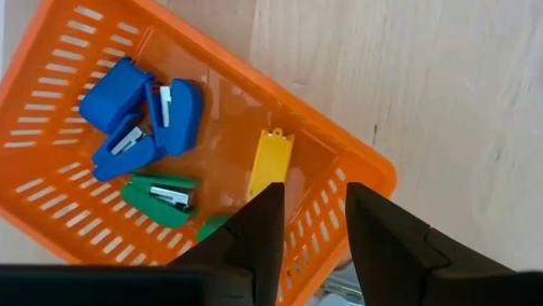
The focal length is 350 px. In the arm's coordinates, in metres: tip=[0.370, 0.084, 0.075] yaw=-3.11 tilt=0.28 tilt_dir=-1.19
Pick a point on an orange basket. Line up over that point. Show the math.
Orange basket: at (31, 58)
Spot straight below the gripper: (315, 159)
Offset right in the picture ~ -0.116 m
Offset up in the picture ~ 0.050 m
Picture right, in the arm's axes = (cos(yaw), sin(yaw)) = (cos(-3.11), sin(-3.11)) = (-1.000, -0.032)
Picture up, in the arm's axes = (-sin(yaw), cos(yaw)) = (0.032, -1.000)
Move = offset right * picture right + offset up * picture up = -0.116 * (-1.000, -0.032) + 0.050 * (0.032, -1.000) = (0.118, -0.046) m
Goal = tip + move = (0.370, 0.084) + (0.118, -0.046) = (0.488, 0.038) m
Length of the move = sqrt(0.118**2 + (-0.046)**2) = 0.127 m
Lined up to begin with (within 0.02 m)? 0.127 >= 0.02, so no
